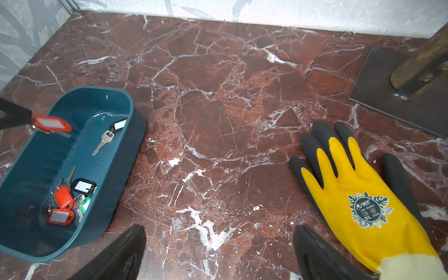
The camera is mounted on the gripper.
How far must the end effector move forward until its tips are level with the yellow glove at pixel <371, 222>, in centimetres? 7.2 centimetres.
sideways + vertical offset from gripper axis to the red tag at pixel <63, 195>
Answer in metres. 0.278 metres left, 0.117 metres down.
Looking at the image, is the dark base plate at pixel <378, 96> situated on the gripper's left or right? Right.
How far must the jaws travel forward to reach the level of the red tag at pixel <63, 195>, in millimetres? 144 millimetres.
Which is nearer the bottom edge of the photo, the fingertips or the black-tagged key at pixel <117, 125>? The fingertips.
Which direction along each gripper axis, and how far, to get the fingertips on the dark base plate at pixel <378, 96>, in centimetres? 28.4 centimetres right, 2.9 centimetres up, 22.4 centimetres forward.
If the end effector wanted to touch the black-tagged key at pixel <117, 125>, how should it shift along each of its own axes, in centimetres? 21.2 centimetres left, 3.1 centimetres down, 24.1 centimetres forward.
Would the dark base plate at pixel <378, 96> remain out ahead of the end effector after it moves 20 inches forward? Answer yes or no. No.
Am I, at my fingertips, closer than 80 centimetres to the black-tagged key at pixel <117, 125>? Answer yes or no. Yes.
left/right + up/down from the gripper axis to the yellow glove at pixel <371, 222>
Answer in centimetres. 18.9 centimetres right, 8.3 centimetres down.
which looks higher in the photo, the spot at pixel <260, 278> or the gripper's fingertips The gripper's fingertips.
